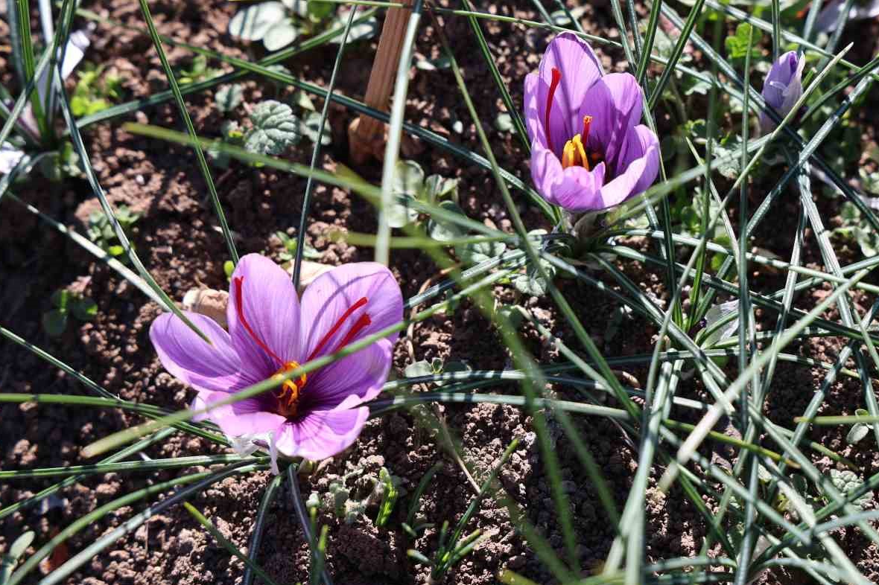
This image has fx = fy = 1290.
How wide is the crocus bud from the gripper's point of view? 0.011 m.
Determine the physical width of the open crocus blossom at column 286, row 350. 0.055 m.
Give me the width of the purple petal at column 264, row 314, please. 0.017 m.
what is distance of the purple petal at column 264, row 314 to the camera 0.316 m.
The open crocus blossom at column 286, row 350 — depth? 0.320 m.
